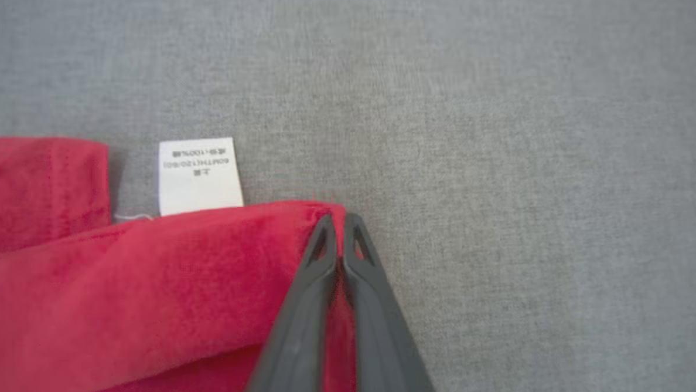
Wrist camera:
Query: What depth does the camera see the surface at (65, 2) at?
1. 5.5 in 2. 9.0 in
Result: 1
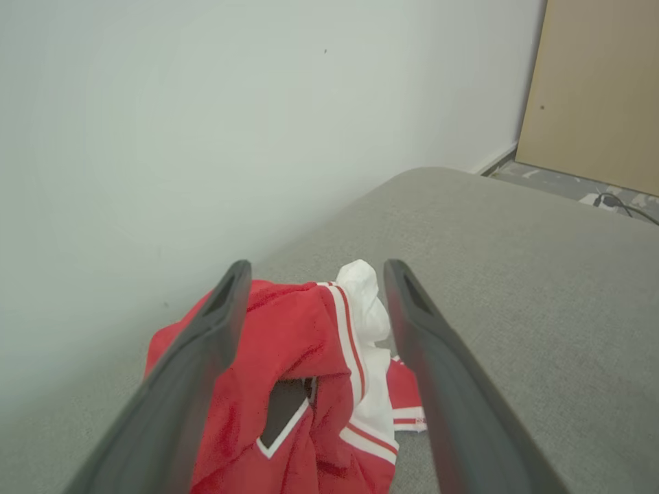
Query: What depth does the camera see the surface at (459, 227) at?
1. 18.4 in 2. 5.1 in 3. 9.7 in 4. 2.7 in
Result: 1
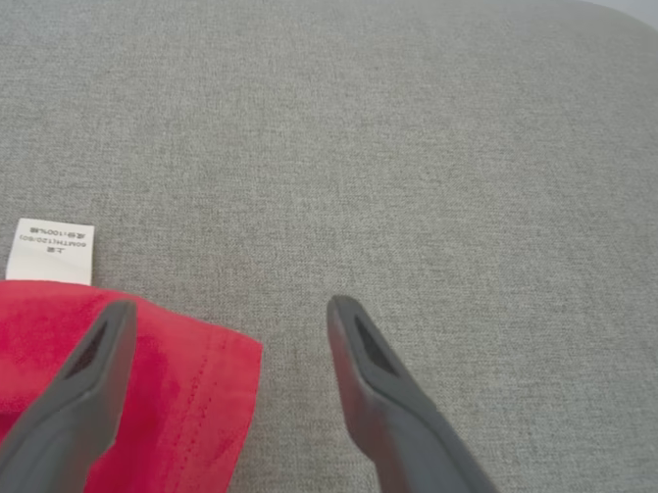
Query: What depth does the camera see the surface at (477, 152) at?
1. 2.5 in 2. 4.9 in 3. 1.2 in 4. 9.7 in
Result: 4
